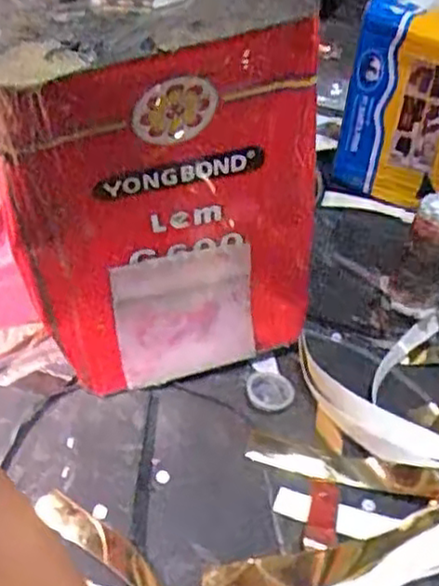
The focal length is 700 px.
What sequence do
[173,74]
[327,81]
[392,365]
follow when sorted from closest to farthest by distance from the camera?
1. [173,74]
2. [392,365]
3. [327,81]

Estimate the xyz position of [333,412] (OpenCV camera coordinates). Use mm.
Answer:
(106, 112, 660)

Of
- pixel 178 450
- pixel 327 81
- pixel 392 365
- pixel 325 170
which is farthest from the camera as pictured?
pixel 327 81

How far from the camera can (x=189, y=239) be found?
24.34 inches

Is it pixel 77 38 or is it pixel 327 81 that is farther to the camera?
pixel 327 81

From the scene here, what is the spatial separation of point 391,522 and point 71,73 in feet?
1.453

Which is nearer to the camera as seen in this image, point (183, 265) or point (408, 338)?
point (183, 265)

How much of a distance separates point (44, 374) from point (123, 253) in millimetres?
175

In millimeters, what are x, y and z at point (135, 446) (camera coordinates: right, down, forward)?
(-78, 142, 648)

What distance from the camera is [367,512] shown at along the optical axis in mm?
614

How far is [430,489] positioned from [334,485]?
0.082 metres

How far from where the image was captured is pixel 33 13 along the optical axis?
54.9cm

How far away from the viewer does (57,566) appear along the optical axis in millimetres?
363

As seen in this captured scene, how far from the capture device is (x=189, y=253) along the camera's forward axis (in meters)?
0.629

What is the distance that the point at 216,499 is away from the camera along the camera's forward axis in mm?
627

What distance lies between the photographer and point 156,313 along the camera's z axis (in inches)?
26.19

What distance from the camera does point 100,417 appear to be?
666mm

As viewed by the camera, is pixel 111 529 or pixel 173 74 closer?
pixel 173 74

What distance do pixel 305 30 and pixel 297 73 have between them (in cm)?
3.2

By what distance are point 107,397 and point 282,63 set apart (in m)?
0.349

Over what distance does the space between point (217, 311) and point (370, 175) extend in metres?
0.353

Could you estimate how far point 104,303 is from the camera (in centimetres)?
64.4

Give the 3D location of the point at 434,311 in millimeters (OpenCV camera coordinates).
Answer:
(214, 18, 707)
